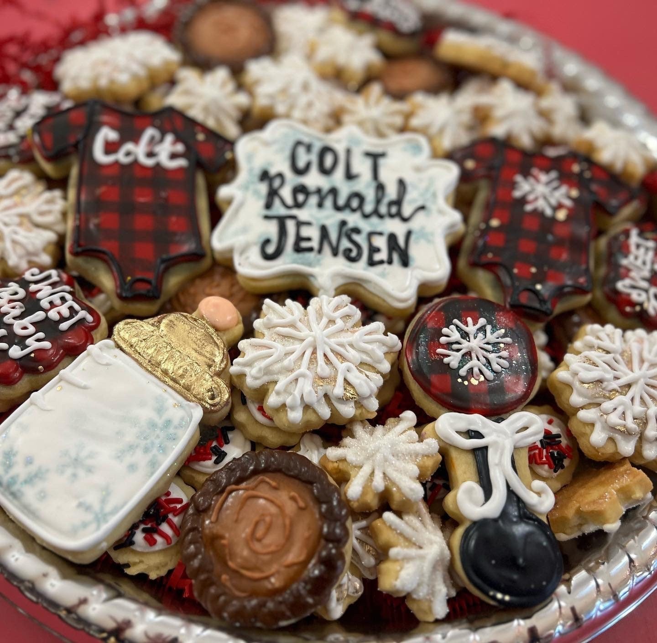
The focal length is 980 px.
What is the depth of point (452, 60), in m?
0.505
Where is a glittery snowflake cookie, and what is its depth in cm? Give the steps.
Location: (315, 363)
Opposite edges: (231, 370), (396, 356)
Size in the image = √((396 - 231)² + (370 - 356)²) = 166 px
Physical size ≈ 6.1 cm
Distance = focal length · physical size / size in the image = 980 · 6.1 / 166 = 36.0 cm
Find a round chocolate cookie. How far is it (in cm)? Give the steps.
Location: (265, 539)
Opposite edges: (230, 622), (302, 456)
Size in the image = √((302 - 230)² + (622 - 456)²) = 181 px
Physical size ≈ 6.1 cm
Distance = focal length · physical size / size in the image = 980 · 6.1 / 181 = 33.0 cm
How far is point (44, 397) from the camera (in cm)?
35.1
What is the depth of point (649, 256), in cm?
42.1
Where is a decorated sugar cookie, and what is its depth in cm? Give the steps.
Location: (340, 215)
Opposite edges: (217, 197), (460, 231)
Size in the image = √((460 - 217)² + (231 - 197)²) = 245 px
Physical size ≈ 10.4 cm
Distance = focal length · physical size / size in the image = 980 · 10.4 / 245 = 41.6 cm
